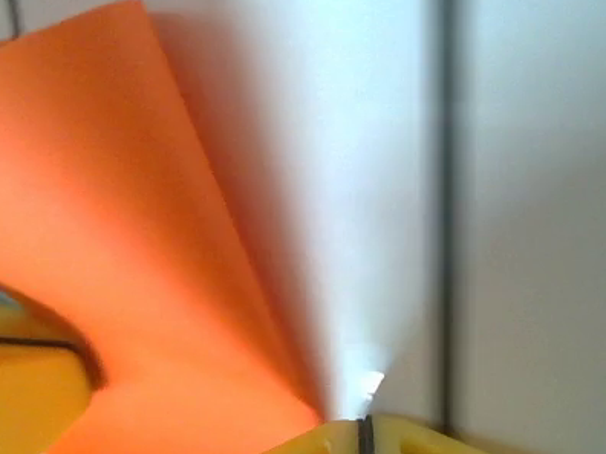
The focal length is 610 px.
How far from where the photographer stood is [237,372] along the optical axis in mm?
109

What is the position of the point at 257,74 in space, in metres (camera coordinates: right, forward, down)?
(-0.007, 0.092, -0.023)

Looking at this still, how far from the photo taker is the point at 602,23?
60 mm

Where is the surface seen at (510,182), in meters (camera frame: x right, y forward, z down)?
(0.025, 0.070, -0.005)

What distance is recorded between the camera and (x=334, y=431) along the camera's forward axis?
8.4cm

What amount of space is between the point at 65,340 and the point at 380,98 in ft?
0.338

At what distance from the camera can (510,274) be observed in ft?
0.240

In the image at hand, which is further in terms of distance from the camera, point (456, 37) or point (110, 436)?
point (110, 436)

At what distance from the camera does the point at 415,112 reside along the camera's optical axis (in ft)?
0.250

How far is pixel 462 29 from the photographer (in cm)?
7.0

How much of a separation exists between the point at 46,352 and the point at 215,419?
1.77 inches

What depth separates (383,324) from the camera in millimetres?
88

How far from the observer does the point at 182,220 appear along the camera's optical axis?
0.102 m

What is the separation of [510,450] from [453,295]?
22 millimetres

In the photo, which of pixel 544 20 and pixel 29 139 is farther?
pixel 29 139

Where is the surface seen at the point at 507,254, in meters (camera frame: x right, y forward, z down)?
(0.025, 0.073, 0.003)

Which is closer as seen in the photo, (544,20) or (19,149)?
(544,20)

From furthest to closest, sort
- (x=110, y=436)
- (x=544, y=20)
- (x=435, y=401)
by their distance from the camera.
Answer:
(x=110, y=436) → (x=435, y=401) → (x=544, y=20)

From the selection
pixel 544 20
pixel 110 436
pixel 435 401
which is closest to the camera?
pixel 544 20

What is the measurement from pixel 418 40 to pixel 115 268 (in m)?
0.065

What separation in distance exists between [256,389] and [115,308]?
0.105ft

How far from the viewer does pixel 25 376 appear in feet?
0.433

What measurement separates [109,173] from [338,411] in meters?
0.053
